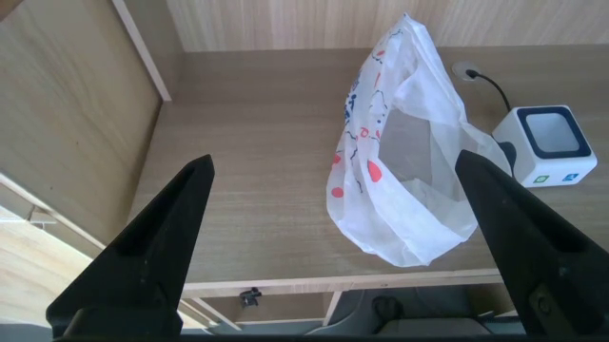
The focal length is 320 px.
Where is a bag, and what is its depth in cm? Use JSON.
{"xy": [404, 162], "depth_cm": 46.4}
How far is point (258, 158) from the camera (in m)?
0.47
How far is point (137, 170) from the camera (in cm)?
47.4
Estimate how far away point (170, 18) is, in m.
0.54
